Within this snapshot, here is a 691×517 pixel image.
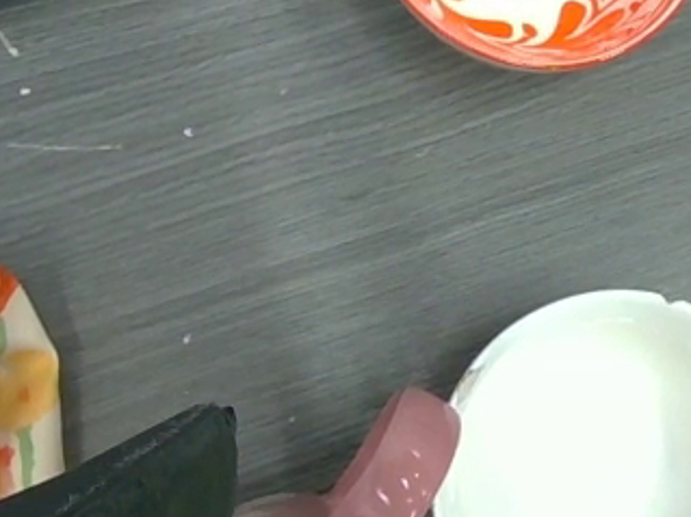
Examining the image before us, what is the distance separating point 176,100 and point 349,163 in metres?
0.06

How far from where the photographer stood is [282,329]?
0.34 meters

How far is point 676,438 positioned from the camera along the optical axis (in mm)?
314

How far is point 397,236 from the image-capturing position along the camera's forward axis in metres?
0.34

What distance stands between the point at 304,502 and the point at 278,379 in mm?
63

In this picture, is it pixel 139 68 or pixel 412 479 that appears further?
pixel 139 68

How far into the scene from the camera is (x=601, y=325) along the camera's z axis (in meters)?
0.29

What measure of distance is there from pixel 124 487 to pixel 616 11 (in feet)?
0.87

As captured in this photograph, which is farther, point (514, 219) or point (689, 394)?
point (514, 219)

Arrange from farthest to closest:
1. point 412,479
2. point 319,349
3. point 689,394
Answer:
1. point 319,349
2. point 689,394
3. point 412,479

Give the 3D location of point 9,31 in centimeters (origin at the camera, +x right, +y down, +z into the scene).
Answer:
(-11.2, -7.8, 35.4)

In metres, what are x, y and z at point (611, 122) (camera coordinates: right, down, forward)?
(0.101, -0.052, 0.347)

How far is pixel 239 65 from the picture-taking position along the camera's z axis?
13.84 inches

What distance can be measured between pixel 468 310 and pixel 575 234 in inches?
1.93

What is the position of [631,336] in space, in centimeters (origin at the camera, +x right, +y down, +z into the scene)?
(9.5, 2.6, 29.8)

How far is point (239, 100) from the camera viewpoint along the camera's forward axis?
1.148ft

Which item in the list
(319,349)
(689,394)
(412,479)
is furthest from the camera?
(319,349)

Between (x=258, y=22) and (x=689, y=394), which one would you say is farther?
(x=258, y=22)

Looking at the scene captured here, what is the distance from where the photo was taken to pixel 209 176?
0.35m

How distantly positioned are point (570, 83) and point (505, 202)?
0.173 feet

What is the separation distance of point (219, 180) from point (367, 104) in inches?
2.32

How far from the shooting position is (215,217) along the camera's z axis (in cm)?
34.4

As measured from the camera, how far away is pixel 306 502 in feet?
0.92
